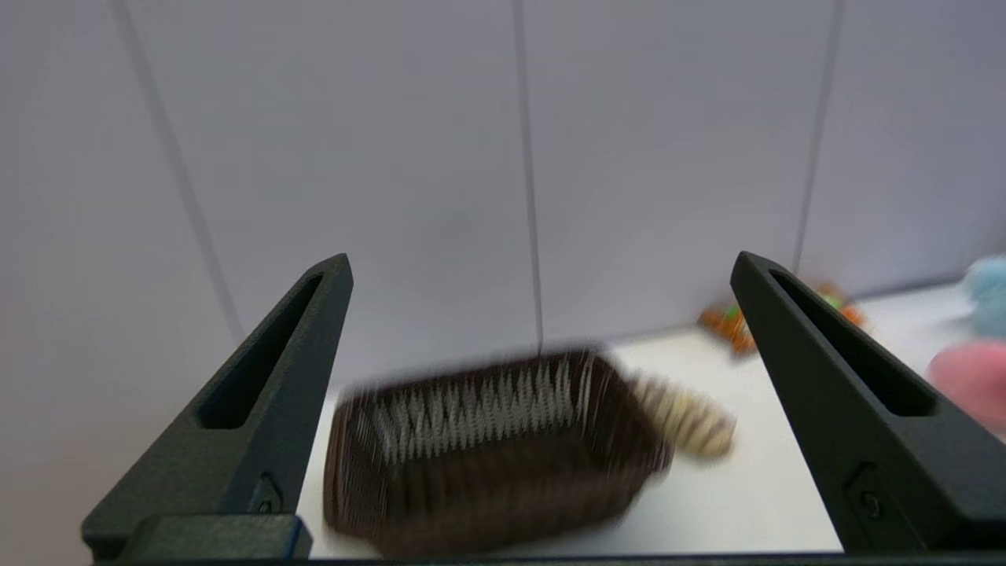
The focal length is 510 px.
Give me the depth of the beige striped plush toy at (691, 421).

555 millimeters

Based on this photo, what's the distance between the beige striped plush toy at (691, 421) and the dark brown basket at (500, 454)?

215 millimeters

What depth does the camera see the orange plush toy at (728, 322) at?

745 millimeters

